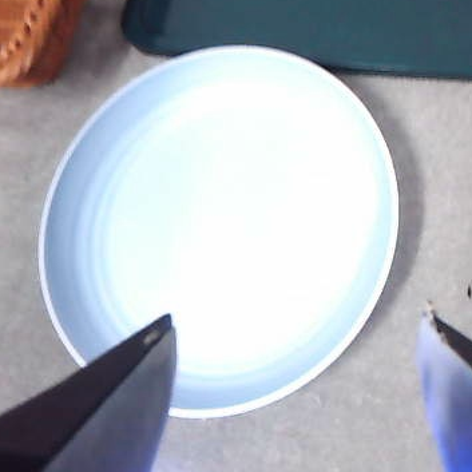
- On which side, left or right, of the fingers is the basket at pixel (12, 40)?
(1) right
(2) left
- 2
- Relative to my gripper, is the plate at pixel (223, 201) on the left or the right?
(1) right
(2) left
- 2
- Measure how far the basket sits above or below the gripper's centerline in the wrist view.
(1) up 4.1 cm
(2) down 4.1 cm
- 1
- Give me the range from the camera to the plate at pixel (223, 201).
(1) 17.3 cm
(2) 34.1 cm
- 2
- How far is the basket beyond where the jaws currently end, along the gripper axis?
(1) 22.6 cm
(2) 78.0 cm
(3) 42.0 cm
- 1
